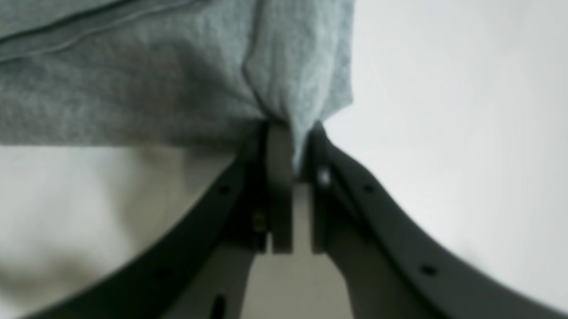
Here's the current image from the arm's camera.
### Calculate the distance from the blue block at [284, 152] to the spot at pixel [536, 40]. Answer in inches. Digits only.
not in view

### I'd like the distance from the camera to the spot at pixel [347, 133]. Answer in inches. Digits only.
5.8

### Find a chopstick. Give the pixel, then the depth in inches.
no chopstick visible

